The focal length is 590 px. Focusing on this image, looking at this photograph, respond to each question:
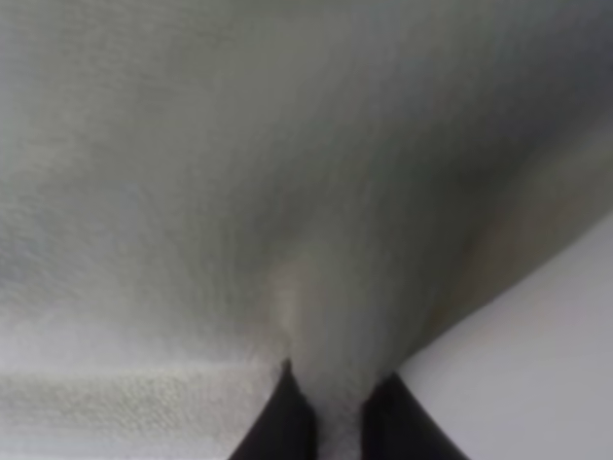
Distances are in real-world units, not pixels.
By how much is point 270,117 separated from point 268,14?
14 mm

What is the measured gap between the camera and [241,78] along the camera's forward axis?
0.09m

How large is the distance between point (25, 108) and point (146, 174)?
1.9 centimetres

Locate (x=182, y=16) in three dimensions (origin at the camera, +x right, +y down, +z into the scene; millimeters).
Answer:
(-17, -29, 81)

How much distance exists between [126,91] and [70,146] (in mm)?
13

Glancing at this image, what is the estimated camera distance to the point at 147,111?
87mm

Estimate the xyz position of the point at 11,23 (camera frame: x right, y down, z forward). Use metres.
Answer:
(-0.040, -0.028, 0.080)

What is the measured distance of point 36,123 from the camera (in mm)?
88

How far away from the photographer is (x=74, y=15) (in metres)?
0.08

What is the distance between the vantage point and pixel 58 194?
0.306ft

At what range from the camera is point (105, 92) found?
86mm

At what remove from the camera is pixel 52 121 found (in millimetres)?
88

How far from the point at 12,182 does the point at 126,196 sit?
1.7cm

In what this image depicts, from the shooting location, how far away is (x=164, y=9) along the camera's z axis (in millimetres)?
80

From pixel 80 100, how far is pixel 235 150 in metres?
0.02

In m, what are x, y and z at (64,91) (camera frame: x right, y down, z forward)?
(-0.035, -0.020, 0.086)

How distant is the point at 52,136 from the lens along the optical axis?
8.9 cm
